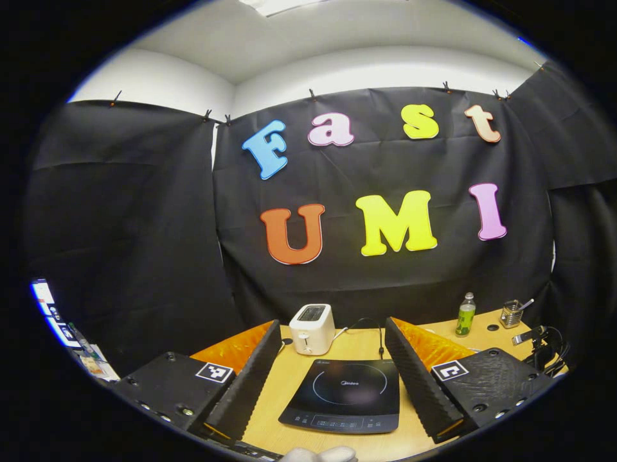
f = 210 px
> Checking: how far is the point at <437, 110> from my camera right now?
Maybe 72.3 cm.
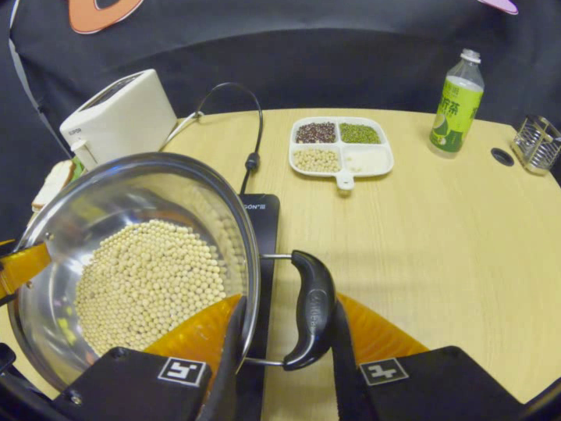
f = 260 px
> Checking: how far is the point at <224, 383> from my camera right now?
Maybe 6.3 cm.
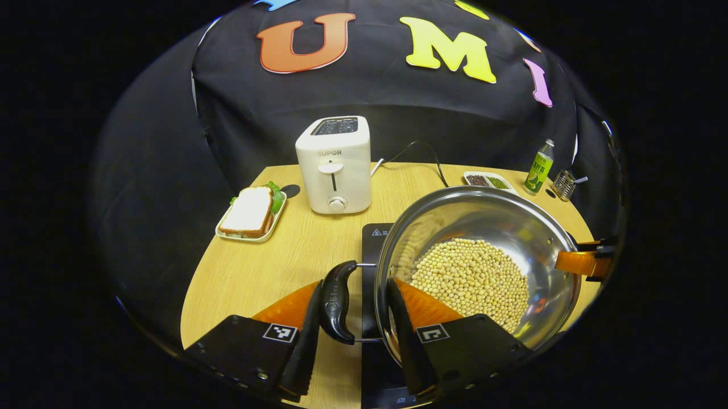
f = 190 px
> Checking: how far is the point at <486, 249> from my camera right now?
Maybe 19.7 cm.
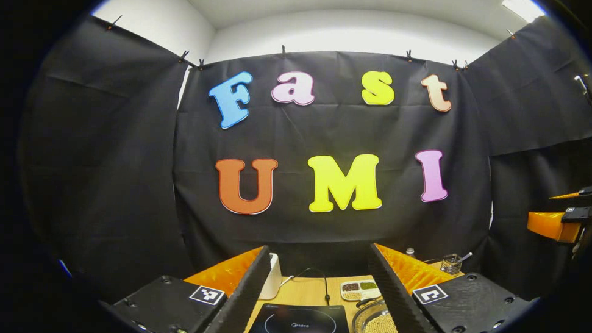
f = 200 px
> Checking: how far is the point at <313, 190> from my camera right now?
Maybe 88.6 cm.
